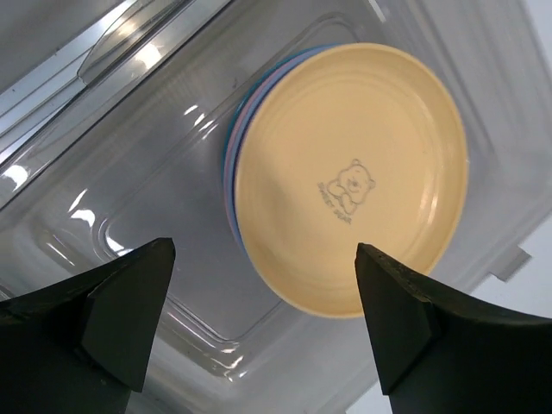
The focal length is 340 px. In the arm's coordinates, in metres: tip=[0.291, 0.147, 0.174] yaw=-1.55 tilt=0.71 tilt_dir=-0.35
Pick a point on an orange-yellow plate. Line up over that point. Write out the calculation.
Orange-yellow plate: pixel (354, 172)
Going straight down, the gripper lands at: (231, 207)
Offset right in the picture: about 0.102 m
Offset up in the picture: about 0.018 m
Picture right, in the arm's axes = (cos(yaw), sin(yaw)) = (cos(-1.55), sin(-1.55)) = (0.021, -1.000)
Picture up, in the arm's axes = (-sin(yaw), cos(yaw)) = (1.000, 0.021)
Move = offset right * picture right + offset up * picture up = 0.102 * (0.021, -1.000) + 0.018 * (1.000, 0.021) = (0.020, -0.102) m
New position = tip + move = (0.291, 0.147) + (0.020, -0.102) = (0.311, 0.045) m
Length of the move = sqrt(0.020^2 + (-0.102)^2) = 0.104 m
Lined up before the move (within 0.02 m)? 0.104 >= 0.02, so no
